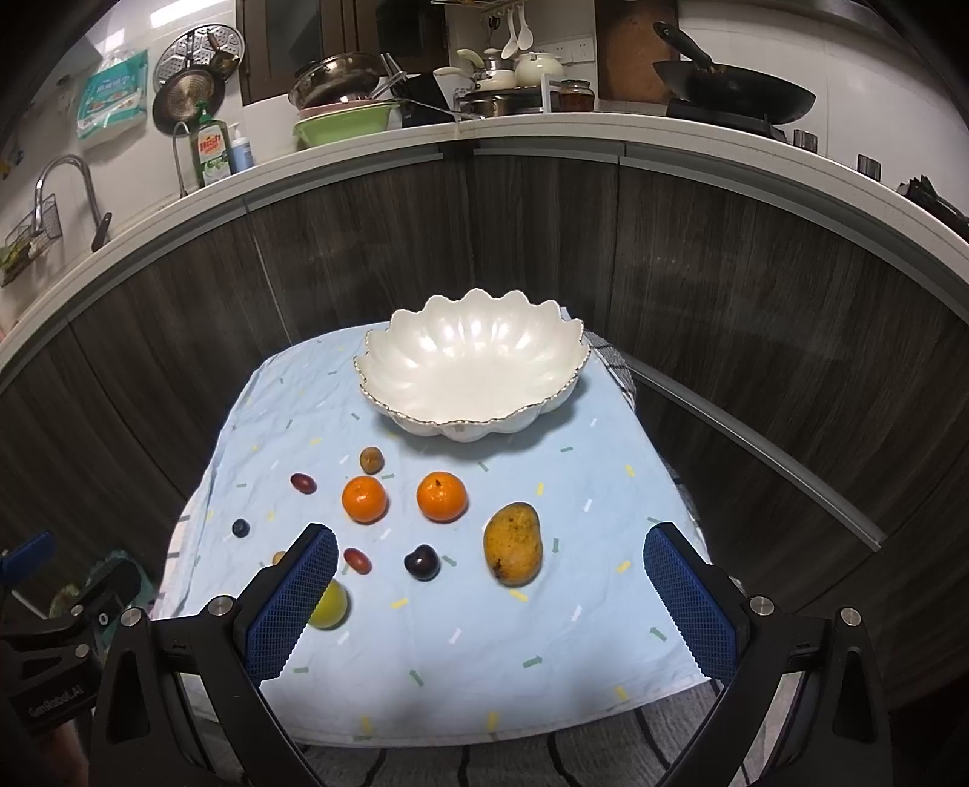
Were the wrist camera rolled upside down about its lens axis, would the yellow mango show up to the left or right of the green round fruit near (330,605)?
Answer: left
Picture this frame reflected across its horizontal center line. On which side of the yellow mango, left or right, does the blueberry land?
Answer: left
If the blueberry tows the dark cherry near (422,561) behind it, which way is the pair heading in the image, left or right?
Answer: left
